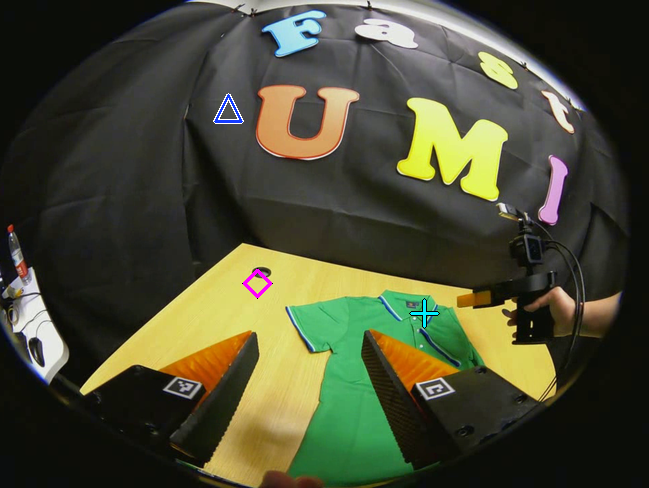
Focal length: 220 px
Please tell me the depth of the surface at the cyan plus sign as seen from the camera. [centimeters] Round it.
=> 48cm
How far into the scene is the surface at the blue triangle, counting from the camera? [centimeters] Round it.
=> 50cm
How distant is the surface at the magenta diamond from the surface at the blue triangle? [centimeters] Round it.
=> 61cm
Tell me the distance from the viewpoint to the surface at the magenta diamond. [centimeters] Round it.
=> 51cm
